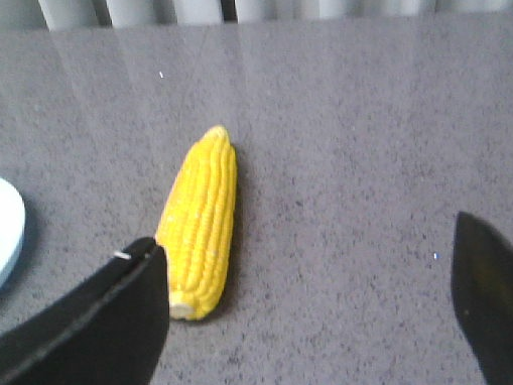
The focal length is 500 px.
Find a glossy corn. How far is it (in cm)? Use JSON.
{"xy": [196, 226], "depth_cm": 32.5}
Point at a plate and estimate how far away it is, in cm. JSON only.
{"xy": [2, 200], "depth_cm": 39.4}
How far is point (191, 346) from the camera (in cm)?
30.8
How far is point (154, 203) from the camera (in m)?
0.408
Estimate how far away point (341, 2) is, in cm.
69.3
